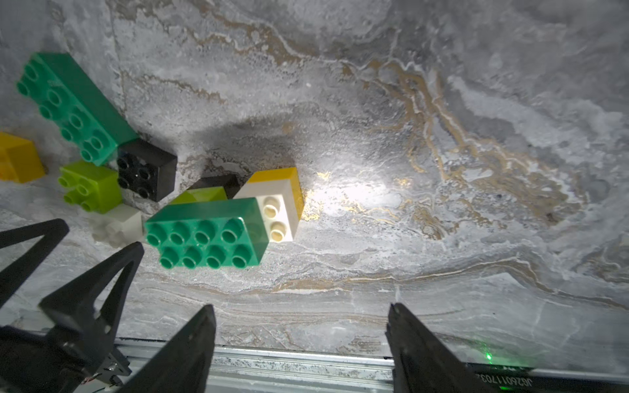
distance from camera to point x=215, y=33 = 13 centimetres.
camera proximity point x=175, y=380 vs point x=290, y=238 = Point x=175, y=380.
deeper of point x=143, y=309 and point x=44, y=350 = Point x=143, y=309.
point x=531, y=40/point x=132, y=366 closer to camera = Point x=531, y=40.
